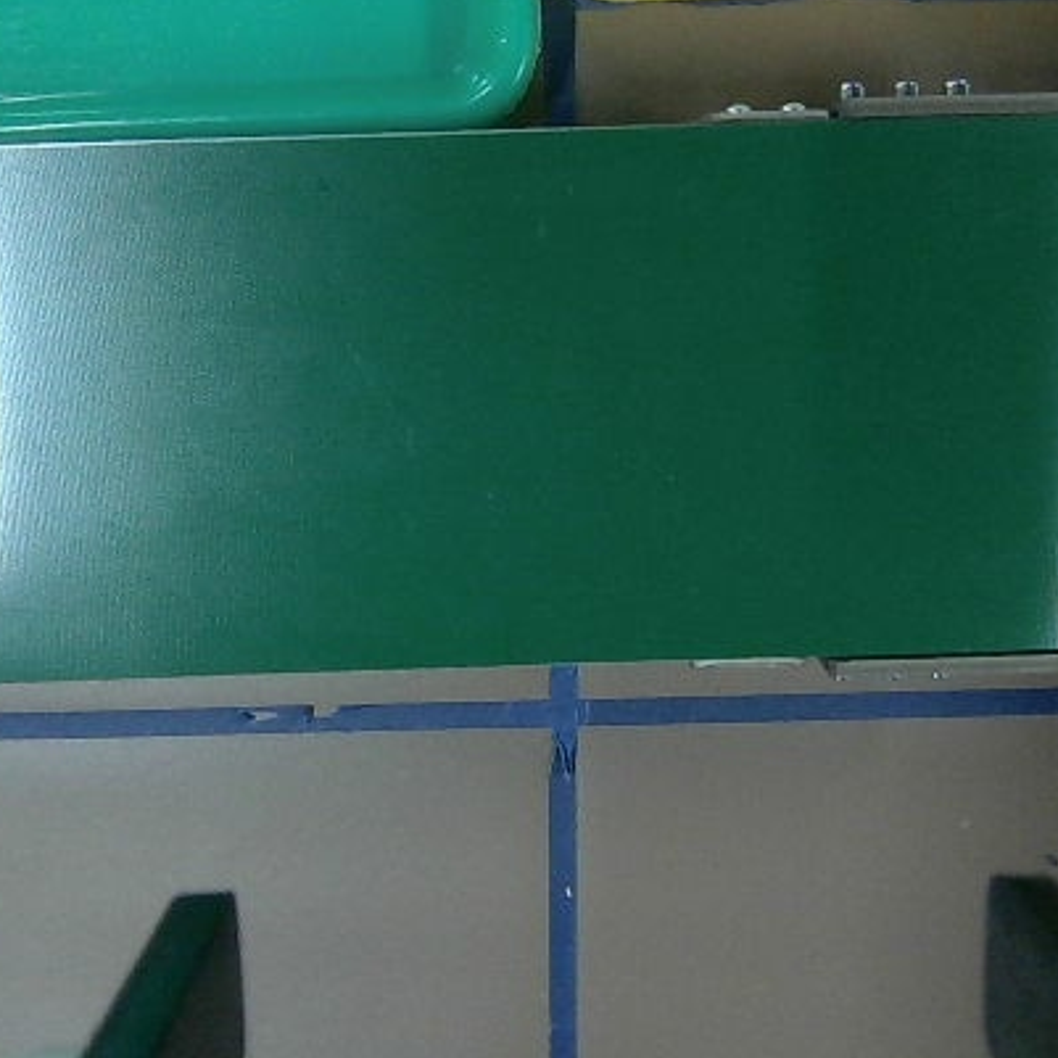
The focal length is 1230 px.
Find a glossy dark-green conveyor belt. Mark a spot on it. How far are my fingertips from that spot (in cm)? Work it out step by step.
Where the fingertips would meet: pixel (604, 911), depth ~ 16.0 cm
Glossy dark-green conveyor belt: pixel (724, 389), depth ~ 33.8 cm
Ahead = object depth - fingertip depth = 33.8 - 16.0 = 17.8 cm
Right of the fingertips ~ 4.6 cm
Down from the fingertips ~ -8.0 cm
Distance = sqrt(ahead**2 + right**2 + down**2) = sqrt(17.8**2 + 4.6**2 + (-8.0)**2) = 20.0 cm
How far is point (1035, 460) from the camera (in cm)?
34.1
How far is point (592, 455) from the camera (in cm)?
34.1
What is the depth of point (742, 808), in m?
0.437
